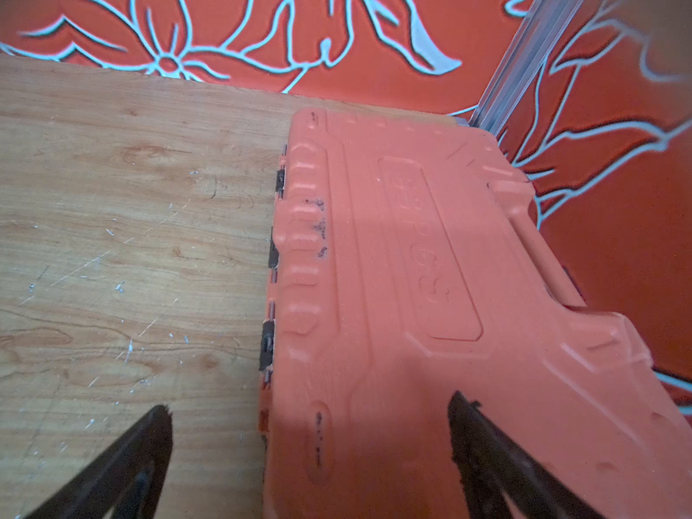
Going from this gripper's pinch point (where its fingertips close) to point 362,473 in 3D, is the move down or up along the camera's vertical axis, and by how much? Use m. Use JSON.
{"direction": "down", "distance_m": 0.019}

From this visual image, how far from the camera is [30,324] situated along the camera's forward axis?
0.149m

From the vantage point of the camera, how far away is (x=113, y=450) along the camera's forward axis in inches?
2.70

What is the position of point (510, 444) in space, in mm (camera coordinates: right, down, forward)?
(41, 44, 80)

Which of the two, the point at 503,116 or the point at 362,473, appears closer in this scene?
the point at 362,473

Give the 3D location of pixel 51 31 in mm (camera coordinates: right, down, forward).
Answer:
(-363, -262, 312)

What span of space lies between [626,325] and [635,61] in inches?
10.03

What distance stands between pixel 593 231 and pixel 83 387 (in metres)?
0.424

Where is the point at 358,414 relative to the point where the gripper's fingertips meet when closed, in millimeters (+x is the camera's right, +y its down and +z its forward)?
(15, 6, 18)

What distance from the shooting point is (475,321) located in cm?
15.2

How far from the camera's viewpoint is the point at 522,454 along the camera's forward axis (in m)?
0.077

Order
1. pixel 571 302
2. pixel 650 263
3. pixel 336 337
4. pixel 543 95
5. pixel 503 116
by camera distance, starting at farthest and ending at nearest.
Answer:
pixel 503 116 > pixel 543 95 > pixel 650 263 > pixel 571 302 > pixel 336 337

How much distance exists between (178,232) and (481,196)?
22.5cm

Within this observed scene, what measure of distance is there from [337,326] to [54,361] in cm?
15.7

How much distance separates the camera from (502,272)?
0.576 feet

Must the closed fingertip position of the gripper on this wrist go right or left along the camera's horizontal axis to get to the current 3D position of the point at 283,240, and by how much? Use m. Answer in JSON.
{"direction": "left", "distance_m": 0.024}

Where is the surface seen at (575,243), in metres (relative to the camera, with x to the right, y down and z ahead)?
(0.234, -0.016, 0.333)

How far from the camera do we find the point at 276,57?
372 mm

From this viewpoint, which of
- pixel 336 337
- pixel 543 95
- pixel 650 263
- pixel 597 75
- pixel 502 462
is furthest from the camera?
pixel 543 95

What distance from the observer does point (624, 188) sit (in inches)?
11.30

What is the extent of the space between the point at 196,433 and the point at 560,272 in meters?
0.229

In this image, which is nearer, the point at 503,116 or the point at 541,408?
the point at 541,408

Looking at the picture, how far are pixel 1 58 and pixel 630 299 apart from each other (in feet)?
2.327

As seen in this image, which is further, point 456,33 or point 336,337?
point 456,33

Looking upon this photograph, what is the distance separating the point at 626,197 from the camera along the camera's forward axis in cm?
28.6

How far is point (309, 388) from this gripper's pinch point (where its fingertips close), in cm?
2.0

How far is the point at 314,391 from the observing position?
0.377ft
